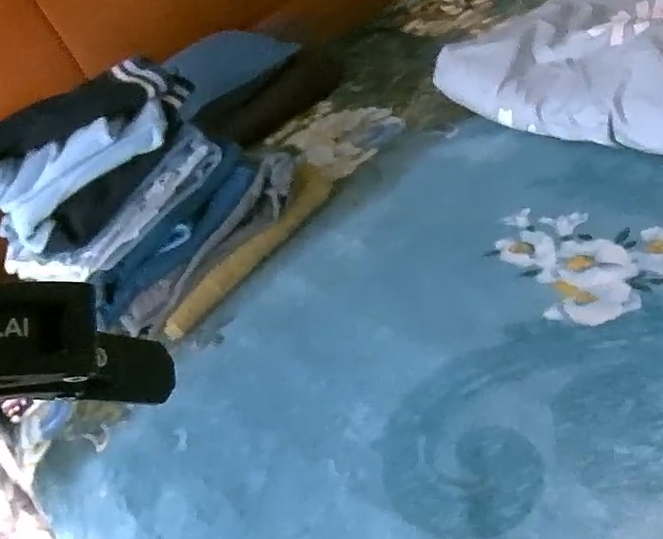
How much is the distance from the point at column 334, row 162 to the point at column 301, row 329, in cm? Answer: 31.4
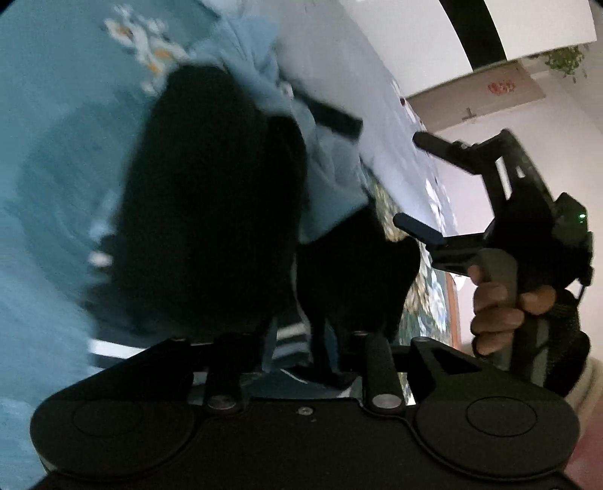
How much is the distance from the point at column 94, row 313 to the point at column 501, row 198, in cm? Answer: 30.6
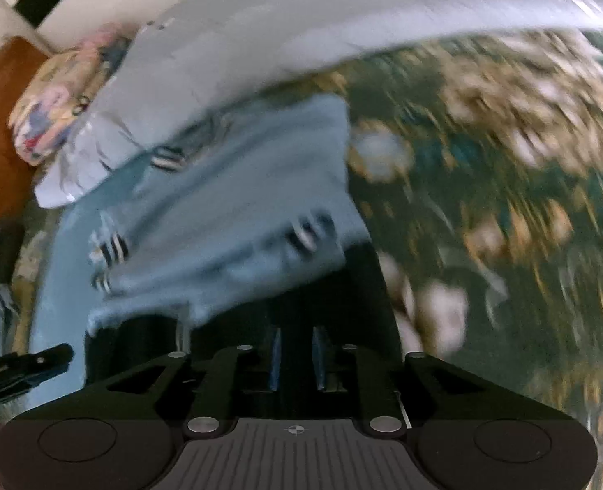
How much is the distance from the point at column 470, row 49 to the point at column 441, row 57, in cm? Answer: 5.0
